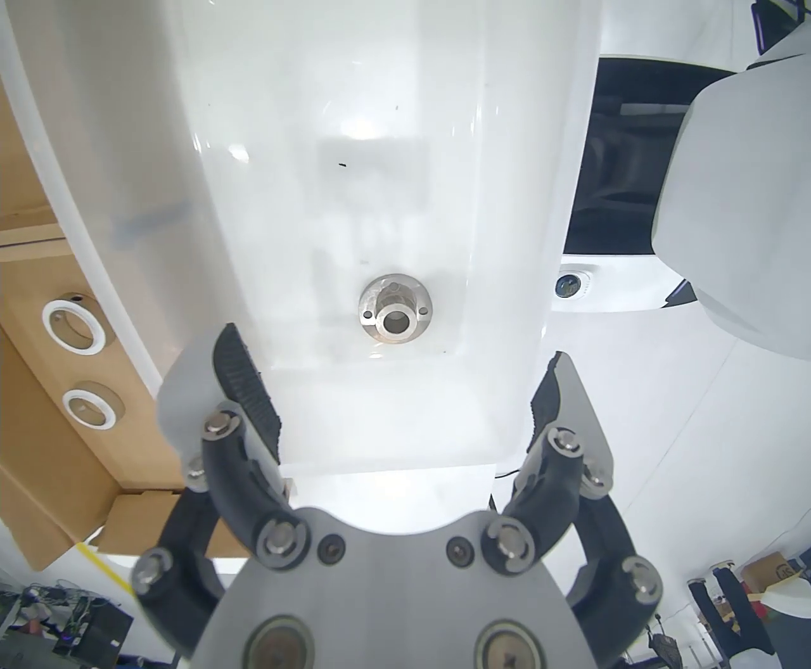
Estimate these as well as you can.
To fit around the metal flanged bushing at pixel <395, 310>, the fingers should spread 0.06 m.
